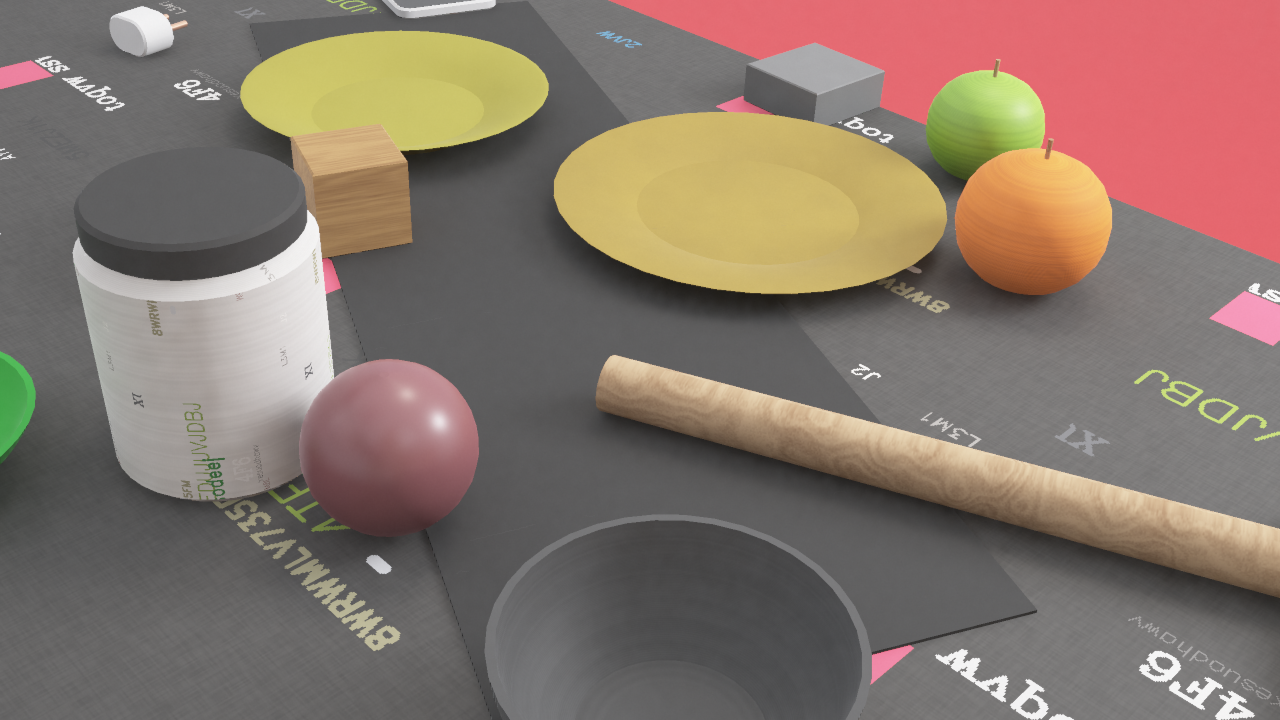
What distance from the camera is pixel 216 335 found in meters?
0.487

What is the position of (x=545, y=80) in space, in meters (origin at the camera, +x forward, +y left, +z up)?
(0.844, 0.059, 0.174)

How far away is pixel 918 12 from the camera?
129.86 inches

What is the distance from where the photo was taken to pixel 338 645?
1.555ft

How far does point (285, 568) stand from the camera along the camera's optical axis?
1.656ft

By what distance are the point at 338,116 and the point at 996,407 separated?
44.1cm

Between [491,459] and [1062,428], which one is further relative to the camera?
[1062,428]

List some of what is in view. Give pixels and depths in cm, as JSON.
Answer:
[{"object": "ball", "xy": [388, 447], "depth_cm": 47.8}, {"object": "block", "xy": [355, 188], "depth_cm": 67.7}]

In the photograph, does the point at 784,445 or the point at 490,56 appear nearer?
the point at 784,445

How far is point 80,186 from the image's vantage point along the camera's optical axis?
749mm

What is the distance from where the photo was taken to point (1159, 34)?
324.1 centimetres

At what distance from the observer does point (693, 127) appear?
814 millimetres

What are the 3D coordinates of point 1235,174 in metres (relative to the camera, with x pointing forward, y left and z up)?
(2.610, -1.148, 0.358)

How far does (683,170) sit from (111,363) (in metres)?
0.376

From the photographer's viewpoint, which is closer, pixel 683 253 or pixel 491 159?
pixel 683 253

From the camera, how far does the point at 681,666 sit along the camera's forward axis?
46.4 centimetres

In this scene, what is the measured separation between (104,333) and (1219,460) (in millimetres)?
458

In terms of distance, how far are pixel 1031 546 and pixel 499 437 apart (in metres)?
0.221
